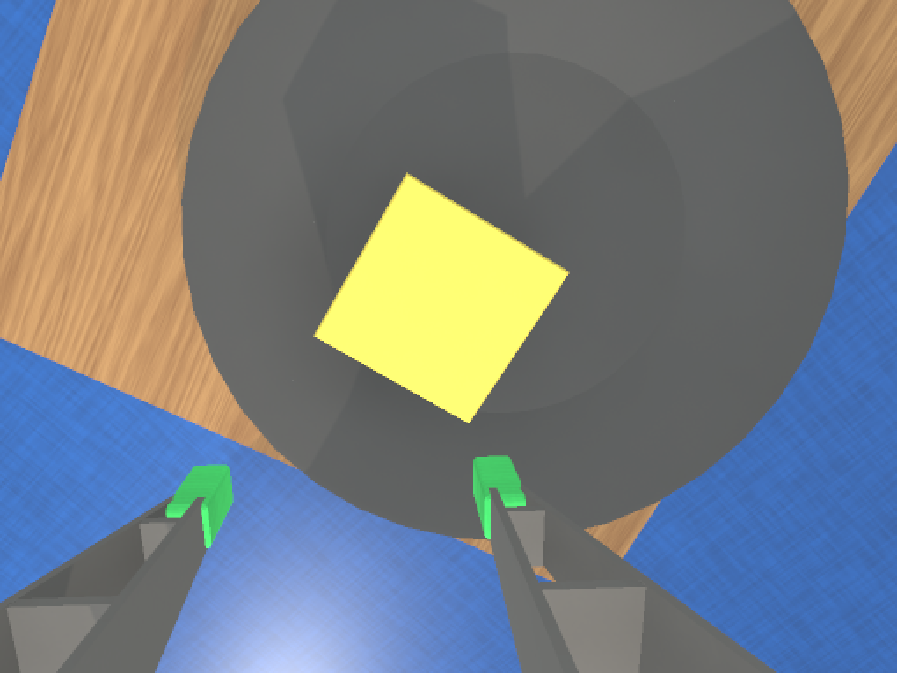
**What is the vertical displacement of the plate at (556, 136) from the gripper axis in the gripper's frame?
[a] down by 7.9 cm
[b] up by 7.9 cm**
b

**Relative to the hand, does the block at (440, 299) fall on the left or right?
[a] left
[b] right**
b

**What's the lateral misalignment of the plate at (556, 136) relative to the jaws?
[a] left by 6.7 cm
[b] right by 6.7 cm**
b

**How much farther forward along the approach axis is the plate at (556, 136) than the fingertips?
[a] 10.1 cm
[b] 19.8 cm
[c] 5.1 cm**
a

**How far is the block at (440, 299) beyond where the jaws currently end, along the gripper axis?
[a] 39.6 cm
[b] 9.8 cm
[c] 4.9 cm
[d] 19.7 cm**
c

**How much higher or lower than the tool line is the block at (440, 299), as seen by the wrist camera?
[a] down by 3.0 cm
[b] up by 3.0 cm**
b

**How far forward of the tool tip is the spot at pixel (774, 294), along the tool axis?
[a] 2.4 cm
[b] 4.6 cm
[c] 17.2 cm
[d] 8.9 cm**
d

